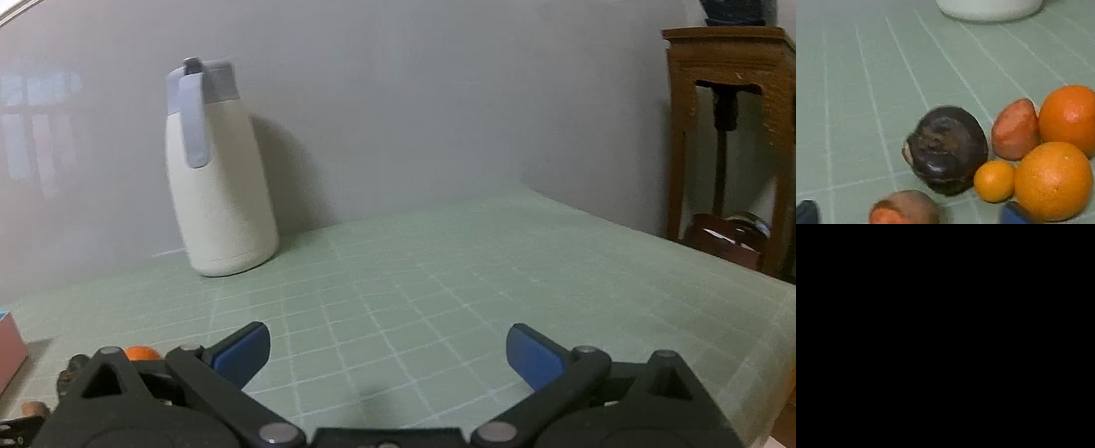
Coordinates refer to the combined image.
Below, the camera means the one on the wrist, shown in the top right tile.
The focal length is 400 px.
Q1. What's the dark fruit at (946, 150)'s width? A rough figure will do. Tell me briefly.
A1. I'd estimate 4 centimetres.

